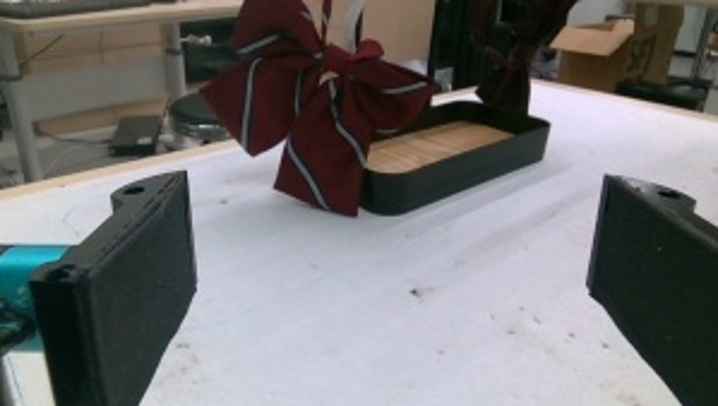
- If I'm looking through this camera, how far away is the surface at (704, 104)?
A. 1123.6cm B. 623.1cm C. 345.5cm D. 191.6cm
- D.
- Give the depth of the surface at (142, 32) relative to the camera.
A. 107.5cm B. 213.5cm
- B.
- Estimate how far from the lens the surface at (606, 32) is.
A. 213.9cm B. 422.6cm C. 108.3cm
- A.
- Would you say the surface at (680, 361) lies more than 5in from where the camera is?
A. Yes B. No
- B.
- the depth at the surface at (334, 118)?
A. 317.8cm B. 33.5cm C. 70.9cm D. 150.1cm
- B.
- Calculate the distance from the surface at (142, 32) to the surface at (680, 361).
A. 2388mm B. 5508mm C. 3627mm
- A.
